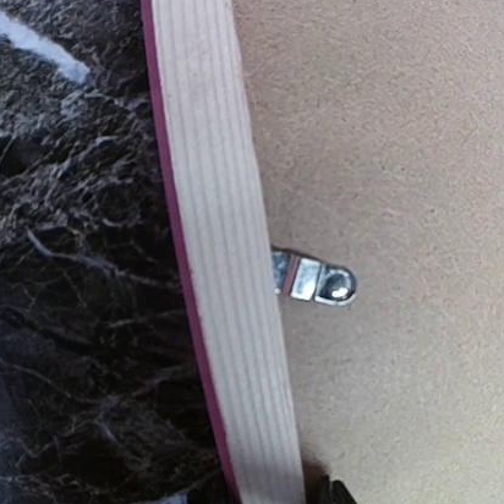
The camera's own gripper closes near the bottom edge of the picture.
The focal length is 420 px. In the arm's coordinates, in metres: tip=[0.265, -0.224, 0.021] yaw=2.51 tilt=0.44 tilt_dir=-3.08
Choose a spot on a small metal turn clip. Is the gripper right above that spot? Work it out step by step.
Small metal turn clip: pixel (301, 277)
Spot straight below the gripper: (272, 501)
Offset right in the image ~ 0.008 m
Offset up in the image ~ 0.054 m
Image right, in the arm's axes = (cos(yaw), sin(yaw)) = (cos(2.51), sin(2.51)) = (-0.807, 0.590)
Image up, in the arm's axes = (-sin(yaw), cos(yaw)) = (-0.590, -0.807)
Move = offset right * image right + offset up * image up = 0.008 * (-0.807, 0.590) + 0.054 * (-0.590, -0.807) = (-0.038, -0.039) m
New position = tip + move = (0.265, -0.224) + (-0.038, -0.039) = (0.227, -0.263) m
Length of the move = sqrt((-0.038)**2 + (-0.039)**2) = 0.054 m
Lined up (within 0.02 m)? 0.054 >= 0.02, so no
